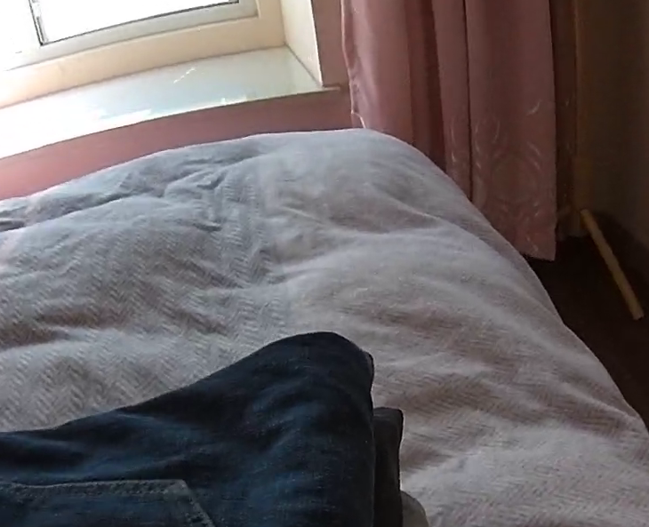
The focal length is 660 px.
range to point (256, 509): 0.8 feet
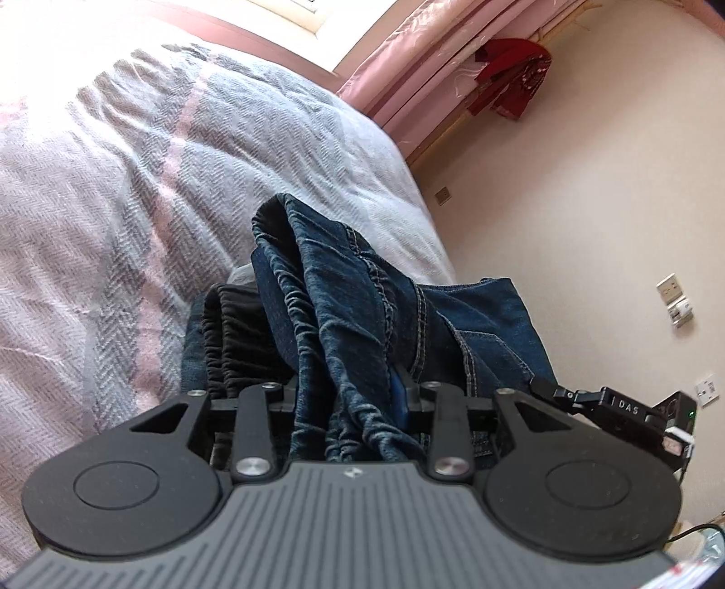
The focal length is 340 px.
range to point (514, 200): 4.4 feet
